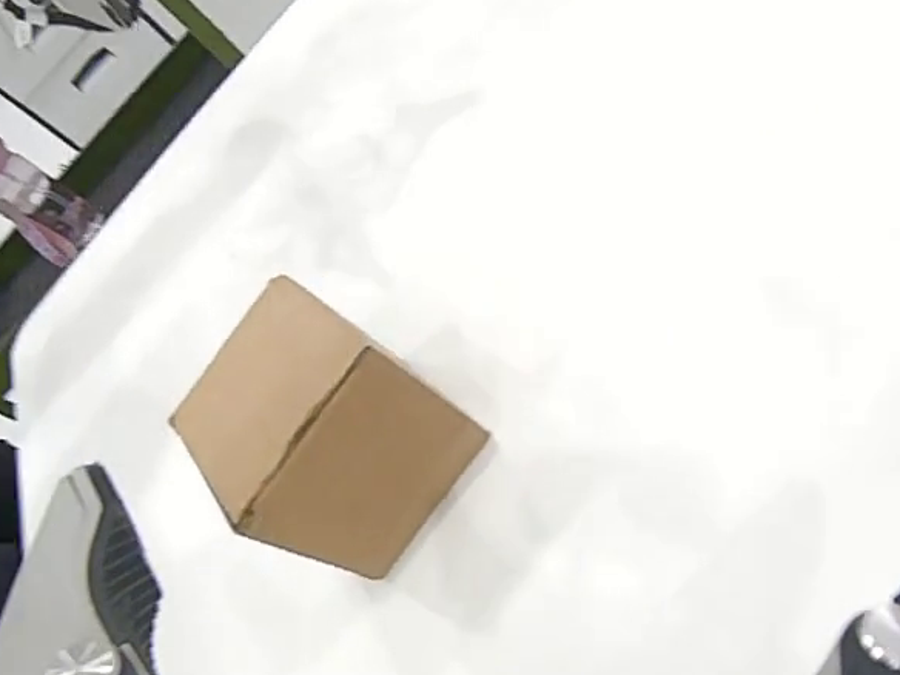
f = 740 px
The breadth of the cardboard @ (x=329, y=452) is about 11.1 centimeters.
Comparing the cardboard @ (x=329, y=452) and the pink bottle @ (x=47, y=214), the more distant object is the pink bottle.
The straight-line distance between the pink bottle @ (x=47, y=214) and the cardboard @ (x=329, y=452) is 102.1 centimeters.
